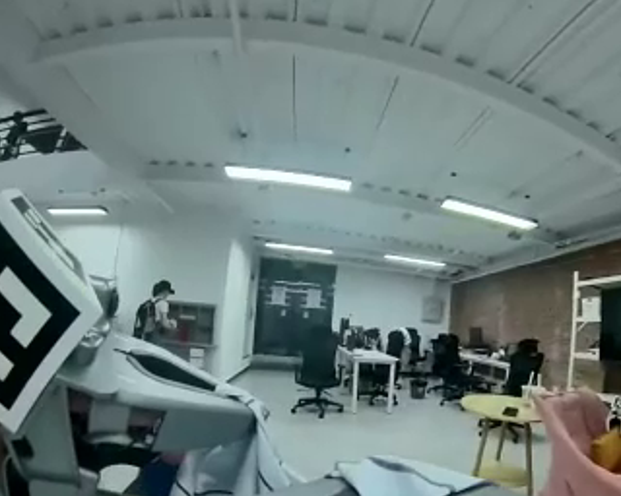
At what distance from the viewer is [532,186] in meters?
2.597

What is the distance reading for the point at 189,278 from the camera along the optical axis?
4.464 metres

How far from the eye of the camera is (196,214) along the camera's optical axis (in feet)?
15.596

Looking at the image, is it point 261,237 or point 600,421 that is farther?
point 261,237

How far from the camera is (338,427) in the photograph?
2750mm

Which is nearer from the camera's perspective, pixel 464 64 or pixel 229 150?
pixel 464 64

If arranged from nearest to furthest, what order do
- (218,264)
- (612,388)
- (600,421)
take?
(600,421) → (612,388) → (218,264)

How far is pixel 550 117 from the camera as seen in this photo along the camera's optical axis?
1.587 metres

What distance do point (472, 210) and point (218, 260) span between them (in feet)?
11.739

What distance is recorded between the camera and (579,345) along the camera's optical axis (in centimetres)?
223.1

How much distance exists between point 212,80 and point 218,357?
3.466m

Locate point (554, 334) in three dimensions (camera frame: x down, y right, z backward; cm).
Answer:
(106.6, 335.7, -301.5)

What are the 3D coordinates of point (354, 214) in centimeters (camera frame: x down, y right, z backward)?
(-50.5, 61.8, -434.0)

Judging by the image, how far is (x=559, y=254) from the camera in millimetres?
3176

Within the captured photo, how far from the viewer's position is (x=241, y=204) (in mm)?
4510

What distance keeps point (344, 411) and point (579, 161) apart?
3784 millimetres

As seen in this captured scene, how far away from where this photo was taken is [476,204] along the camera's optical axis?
267.8 centimetres

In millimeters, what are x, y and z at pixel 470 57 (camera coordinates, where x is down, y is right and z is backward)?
(-1268, 894, -1588)

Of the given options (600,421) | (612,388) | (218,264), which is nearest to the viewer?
(600,421)

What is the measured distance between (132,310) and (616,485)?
530.5cm

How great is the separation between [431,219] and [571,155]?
7.035ft

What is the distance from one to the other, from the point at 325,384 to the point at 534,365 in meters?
2.439

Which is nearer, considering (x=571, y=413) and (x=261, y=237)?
(x=571, y=413)
